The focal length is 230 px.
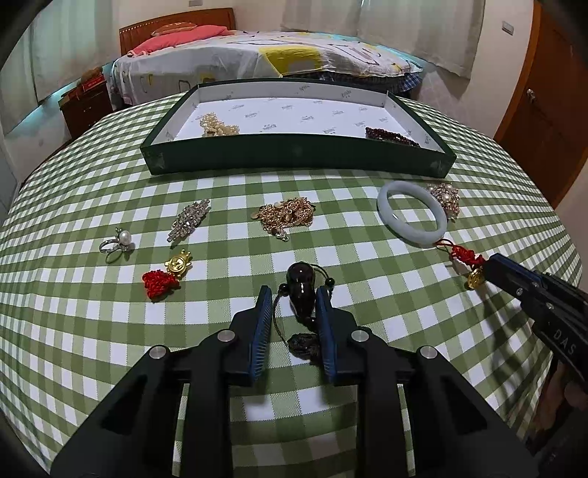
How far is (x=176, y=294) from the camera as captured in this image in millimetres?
123

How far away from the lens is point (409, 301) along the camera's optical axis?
0.13 m

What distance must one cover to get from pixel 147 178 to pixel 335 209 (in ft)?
0.60

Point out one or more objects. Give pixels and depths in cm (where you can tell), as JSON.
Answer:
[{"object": "green tray", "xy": [294, 156], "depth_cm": 19.4}, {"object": "crystal brooch", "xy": [189, 219], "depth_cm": 15.4}, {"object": "black cord", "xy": [301, 285]}, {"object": "dark red bracelet", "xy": [390, 134]}, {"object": "pearl ring", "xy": [118, 243]}, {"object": "gold charm", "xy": [165, 276], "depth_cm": 12.1}]

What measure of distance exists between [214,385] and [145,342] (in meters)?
0.08

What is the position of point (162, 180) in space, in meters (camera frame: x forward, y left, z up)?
(0.185, 0.125, 0.054)

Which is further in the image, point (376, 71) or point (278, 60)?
point (376, 71)

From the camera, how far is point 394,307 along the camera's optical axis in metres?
0.13

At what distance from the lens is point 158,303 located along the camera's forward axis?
4.66 inches

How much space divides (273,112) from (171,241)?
226mm

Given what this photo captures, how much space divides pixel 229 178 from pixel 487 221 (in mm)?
280

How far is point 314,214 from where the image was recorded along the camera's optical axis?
0.558 ft

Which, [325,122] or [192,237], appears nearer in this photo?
[192,237]

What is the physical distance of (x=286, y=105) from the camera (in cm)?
29.8

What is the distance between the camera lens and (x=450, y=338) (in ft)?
0.38

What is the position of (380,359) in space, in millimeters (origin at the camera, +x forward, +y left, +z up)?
(63, -29, -40)

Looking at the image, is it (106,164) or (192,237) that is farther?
(106,164)

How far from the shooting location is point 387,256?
0.15 meters
